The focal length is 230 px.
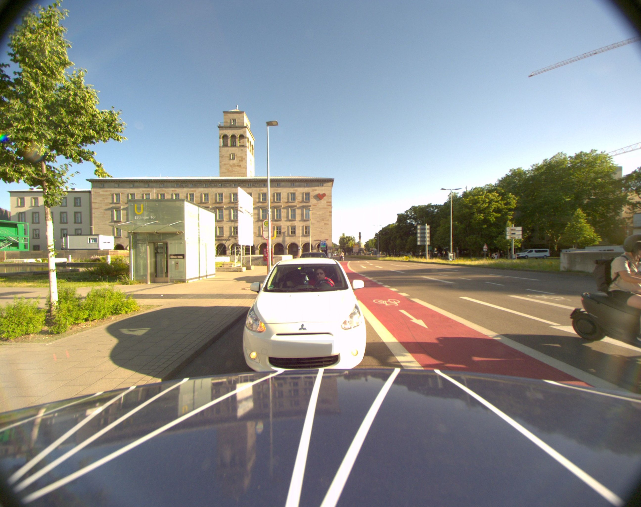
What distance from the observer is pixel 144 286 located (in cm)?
1133

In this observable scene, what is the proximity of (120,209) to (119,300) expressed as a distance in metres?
66.7

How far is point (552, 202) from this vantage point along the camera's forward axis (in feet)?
164

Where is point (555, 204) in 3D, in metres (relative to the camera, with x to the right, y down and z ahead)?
(53.53, -11.89, 51.66)

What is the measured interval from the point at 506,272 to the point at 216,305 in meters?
17.3

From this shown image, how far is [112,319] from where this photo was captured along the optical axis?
5.42 meters

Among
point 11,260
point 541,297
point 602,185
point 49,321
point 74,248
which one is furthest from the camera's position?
point 602,185

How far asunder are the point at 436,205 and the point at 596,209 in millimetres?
33565

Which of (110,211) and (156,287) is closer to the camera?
(156,287)

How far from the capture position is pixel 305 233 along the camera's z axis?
184 ft

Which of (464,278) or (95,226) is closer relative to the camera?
(464,278)

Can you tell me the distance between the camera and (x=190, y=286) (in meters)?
11.3

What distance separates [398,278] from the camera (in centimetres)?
1378

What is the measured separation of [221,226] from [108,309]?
5436cm

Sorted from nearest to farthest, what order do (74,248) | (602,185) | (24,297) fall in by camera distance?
(24,297) → (74,248) → (602,185)

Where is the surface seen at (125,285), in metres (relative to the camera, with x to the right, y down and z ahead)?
(-9.53, 1.44, 10.95)

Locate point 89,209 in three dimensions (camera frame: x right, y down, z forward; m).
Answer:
(-60.17, -12.15, 58.38)

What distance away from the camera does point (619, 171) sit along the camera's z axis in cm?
6085

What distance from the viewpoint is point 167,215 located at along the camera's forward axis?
36.9 ft

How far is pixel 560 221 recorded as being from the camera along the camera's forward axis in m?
49.3

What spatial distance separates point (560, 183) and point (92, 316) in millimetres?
83117

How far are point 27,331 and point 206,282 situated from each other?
8.74 m

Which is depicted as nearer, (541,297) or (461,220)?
(541,297)
